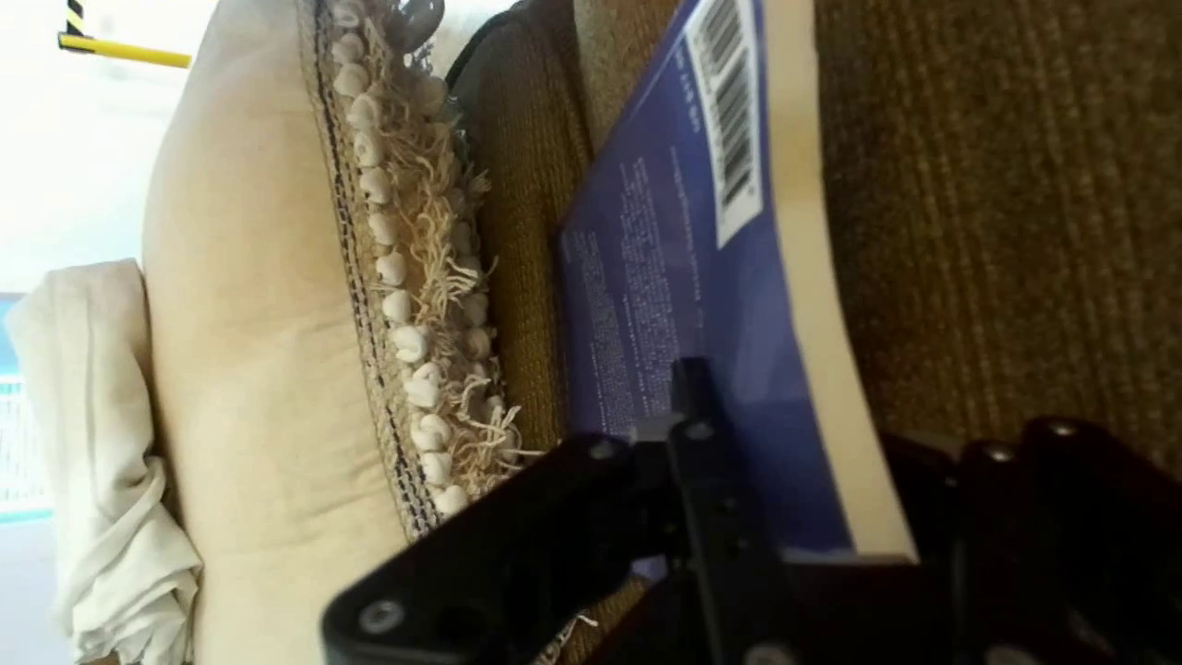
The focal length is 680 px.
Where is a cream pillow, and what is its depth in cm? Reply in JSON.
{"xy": [293, 405], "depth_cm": 29.4}
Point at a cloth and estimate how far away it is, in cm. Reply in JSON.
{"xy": [129, 562], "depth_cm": 29.6}
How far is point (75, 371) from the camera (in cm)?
32.3
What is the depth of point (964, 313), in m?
0.142
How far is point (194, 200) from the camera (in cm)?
32.0
